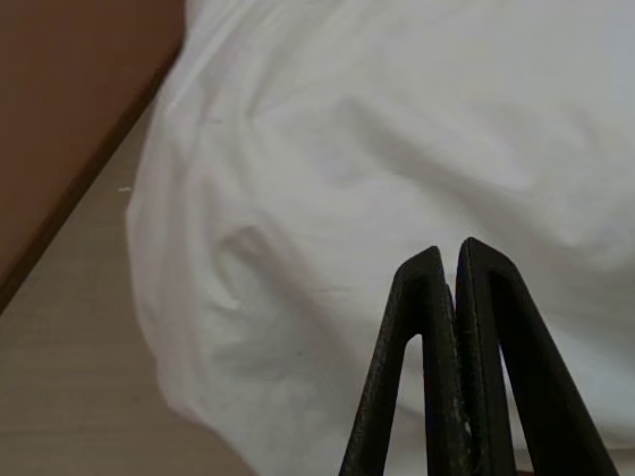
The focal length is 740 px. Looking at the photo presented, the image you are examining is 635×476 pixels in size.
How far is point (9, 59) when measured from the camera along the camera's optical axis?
1589mm

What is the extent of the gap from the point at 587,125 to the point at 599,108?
1.2 cm

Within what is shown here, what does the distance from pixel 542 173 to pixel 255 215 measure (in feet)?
0.533

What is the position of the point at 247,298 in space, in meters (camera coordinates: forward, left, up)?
(0.442, 0.040, -0.036)

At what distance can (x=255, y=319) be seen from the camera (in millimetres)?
447

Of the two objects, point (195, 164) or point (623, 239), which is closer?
point (623, 239)

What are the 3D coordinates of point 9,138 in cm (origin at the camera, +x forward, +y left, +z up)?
(155.7, 61.1, 19.5)

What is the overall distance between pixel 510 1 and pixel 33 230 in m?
1.331

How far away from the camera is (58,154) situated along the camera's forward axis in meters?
1.735

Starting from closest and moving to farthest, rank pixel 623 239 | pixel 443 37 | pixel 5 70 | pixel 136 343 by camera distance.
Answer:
pixel 623 239, pixel 443 37, pixel 136 343, pixel 5 70

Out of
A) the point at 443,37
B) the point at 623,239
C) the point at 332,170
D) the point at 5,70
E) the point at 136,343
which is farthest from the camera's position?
the point at 5,70

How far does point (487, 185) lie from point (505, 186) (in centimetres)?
1.0

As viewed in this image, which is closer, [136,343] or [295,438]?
[295,438]

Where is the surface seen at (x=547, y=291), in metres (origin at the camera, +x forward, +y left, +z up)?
(0.431, -0.138, -0.032)

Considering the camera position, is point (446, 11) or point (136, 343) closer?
point (446, 11)

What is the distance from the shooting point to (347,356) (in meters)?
0.436

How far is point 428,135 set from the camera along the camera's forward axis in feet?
1.396

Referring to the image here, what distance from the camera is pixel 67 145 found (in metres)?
1.785

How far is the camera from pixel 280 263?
1.384 ft

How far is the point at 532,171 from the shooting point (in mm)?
411

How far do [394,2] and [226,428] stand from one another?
11.76 inches

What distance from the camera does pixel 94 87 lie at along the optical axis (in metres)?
1.943

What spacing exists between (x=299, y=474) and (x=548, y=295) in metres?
0.205
